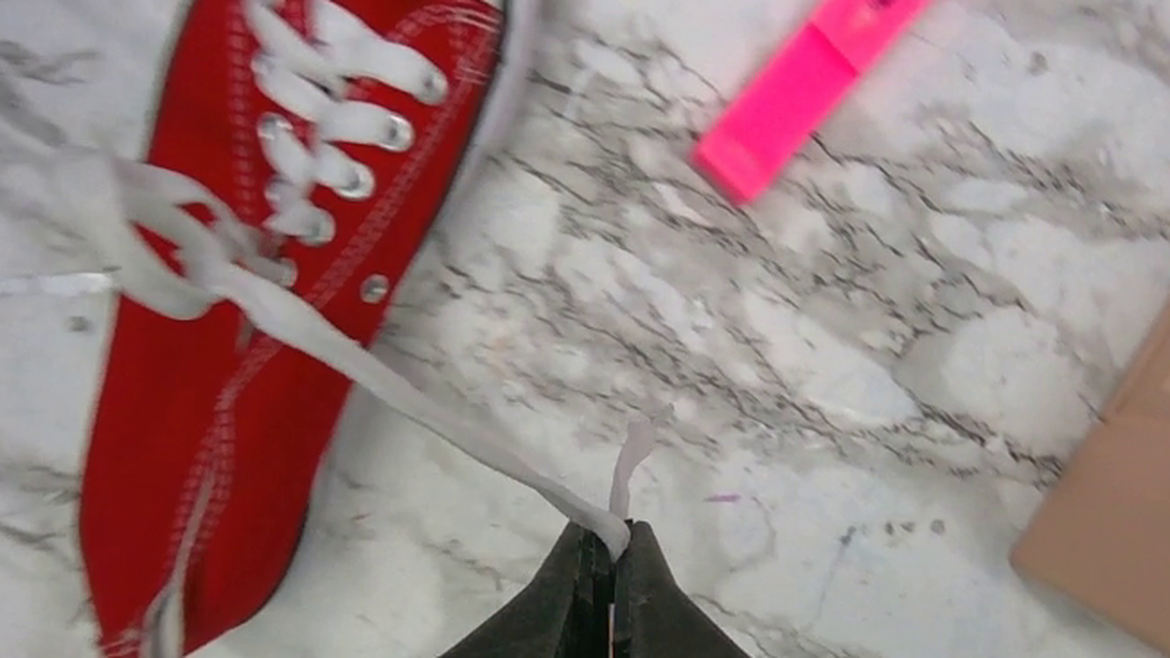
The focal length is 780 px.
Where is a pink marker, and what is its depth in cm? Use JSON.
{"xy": [798, 83], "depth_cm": 24.8}
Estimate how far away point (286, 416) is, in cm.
20.5
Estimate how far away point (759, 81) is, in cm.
24.7
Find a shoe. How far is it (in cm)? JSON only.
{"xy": [211, 387], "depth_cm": 20.7}
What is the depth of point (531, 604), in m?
0.099
